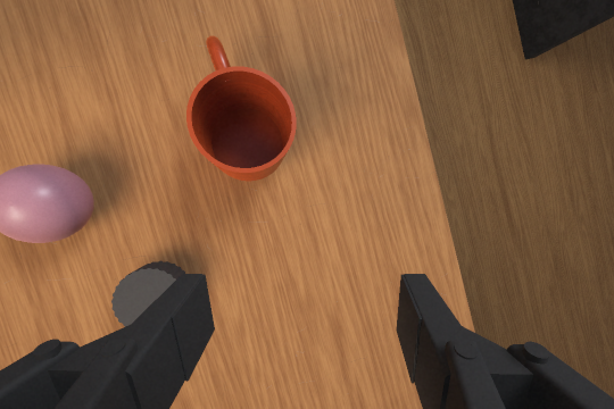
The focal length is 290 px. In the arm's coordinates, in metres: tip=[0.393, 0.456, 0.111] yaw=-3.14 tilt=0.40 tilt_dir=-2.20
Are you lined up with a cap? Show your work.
Cap: pixel (142, 289)
Spot straight below the gripper: (275, 238)
Gap right in the picture: about -0.104 m
Gap up in the picture: about -0.034 m
Picture right, in the arm's axes = (cos(yaw), sin(yaw)) = (cos(-3.14), sin(-3.14)) = (-1.000, -0.002)
Picture up, in the arm's axes = (-sin(yaw), cos(yaw)) = (0.002, -1.000)
Move = gap right * picture right + gap up * picture up = -0.104 * (-1.000, -0.002) + (-0.034) * (0.002, -1.000) = (0.104, 0.034) m
New position = tip + move = (0.393, 0.456) + (0.104, 0.034) = (0.497, 0.490) m
Length of the move = sqrt(0.104^2 + 0.034^2) = 0.109 m
Lined up (within 0.02 m)? 0.109 >= 0.02, so no
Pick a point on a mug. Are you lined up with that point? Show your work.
Mug: pixel (240, 118)
Spot straight below the gripper: (275, 238)
Gap right in the picture: about -0.032 m
Gap up in the picture: about 0.110 m
Picture right, in the arm's axes = (cos(yaw), sin(yaw)) = (cos(-3.14), sin(-3.14)) = (-1.000, -0.002)
Picture up, in the arm's axes = (-sin(yaw), cos(yaw)) = (0.002, -1.000)
Move = gap right * picture right + gap up * picture up = -0.032 * (-1.000, -0.002) + 0.110 * (0.002, -1.000) = (0.032, -0.110) m
New position = tip + move = (0.393, 0.456) + (0.032, -0.110) = (0.425, 0.346) m
Length of the move = sqrt(0.032^2 + (-0.110)^2) = 0.115 m
Lined up (within 0.02 m)? 0.115 >= 0.02, so no
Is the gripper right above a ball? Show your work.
Ball: pixel (38, 203)
Spot straight below the gripper: (275, 238)
Gap right in the picture: about -0.155 m
Gap up in the picture: about 0.033 m
Picture right, in the arm's axes = (cos(yaw), sin(yaw)) = (cos(-3.14), sin(-3.14)) = (-1.000, -0.002)
Picture up, in the arm's axes = (-sin(yaw), cos(yaw)) = (0.002, -1.000)
Move = gap right * picture right + gap up * picture up = -0.155 * (-1.000, -0.002) + 0.033 * (0.002, -1.000) = (0.155, -0.033) m
New position = tip + move = (0.393, 0.456) + (0.155, -0.033) = (0.548, 0.423) m
Length of the move = sqrt(0.155^2 + (-0.033)^2) = 0.158 m
Lined up (within 0.02 m)? 0.158 >= 0.02, so no
